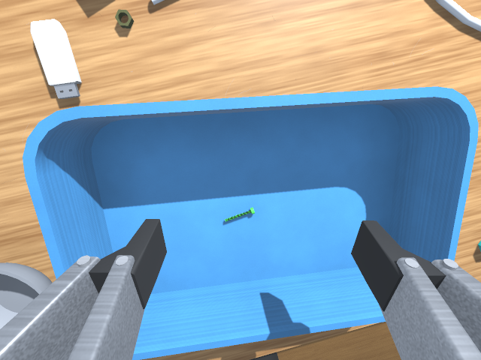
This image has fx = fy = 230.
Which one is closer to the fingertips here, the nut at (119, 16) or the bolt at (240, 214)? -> the bolt
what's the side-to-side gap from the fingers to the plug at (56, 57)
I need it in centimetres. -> 13.7 centimeters to the left
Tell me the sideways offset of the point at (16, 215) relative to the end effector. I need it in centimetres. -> 19.3 centimeters to the left
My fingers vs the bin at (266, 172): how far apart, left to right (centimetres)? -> 1.2 centimeters to the right
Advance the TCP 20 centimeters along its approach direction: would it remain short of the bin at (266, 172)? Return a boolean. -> false
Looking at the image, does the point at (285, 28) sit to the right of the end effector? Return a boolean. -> true
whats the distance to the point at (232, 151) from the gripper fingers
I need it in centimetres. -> approximately 8.9 centimeters
